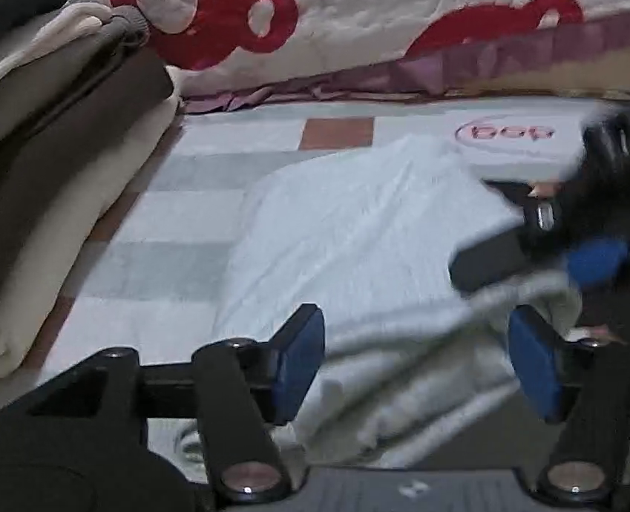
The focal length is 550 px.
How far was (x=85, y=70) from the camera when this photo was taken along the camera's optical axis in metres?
0.427

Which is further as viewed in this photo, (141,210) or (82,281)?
(141,210)

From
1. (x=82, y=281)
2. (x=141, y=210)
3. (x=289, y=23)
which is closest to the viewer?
(x=82, y=281)

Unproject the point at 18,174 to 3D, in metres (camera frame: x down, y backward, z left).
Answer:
(-0.046, -0.322, 0.196)

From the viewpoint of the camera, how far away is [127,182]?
0.469 meters

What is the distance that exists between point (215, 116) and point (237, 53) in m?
0.071

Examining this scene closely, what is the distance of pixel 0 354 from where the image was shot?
0.294 m

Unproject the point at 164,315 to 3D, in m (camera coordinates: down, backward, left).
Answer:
(0.040, -0.354, 0.099)

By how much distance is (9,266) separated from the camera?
30.2 cm

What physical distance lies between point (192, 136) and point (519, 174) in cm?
32.2

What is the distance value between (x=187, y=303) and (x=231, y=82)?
32.0 centimetres

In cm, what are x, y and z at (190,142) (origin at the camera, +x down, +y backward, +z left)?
(-11.0, -54.1, 12.7)

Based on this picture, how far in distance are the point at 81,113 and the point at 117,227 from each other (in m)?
0.097

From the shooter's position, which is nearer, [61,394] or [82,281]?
[61,394]

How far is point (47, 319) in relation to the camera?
359 mm

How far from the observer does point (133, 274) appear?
39.0cm

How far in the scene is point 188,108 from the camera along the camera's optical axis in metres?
0.599

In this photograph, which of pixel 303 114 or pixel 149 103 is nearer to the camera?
pixel 149 103

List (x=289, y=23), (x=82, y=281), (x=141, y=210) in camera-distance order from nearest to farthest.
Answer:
(x=82, y=281), (x=141, y=210), (x=289, y=23)

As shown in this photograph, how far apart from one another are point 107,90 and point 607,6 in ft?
1.624

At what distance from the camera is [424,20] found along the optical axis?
1.702 ft

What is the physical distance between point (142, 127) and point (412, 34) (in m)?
0.286

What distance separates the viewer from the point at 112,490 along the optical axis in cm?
6.1
